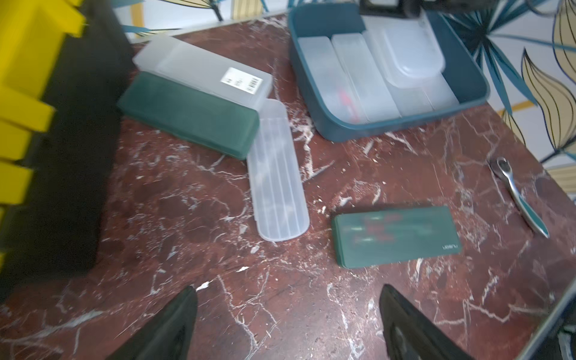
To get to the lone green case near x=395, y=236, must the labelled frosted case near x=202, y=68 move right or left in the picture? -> right
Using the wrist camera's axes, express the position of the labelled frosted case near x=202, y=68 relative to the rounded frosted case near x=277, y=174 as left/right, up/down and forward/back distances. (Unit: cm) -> left: 12, then up: 16, then forward: 1
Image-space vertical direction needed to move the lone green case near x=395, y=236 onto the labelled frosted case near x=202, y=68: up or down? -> up
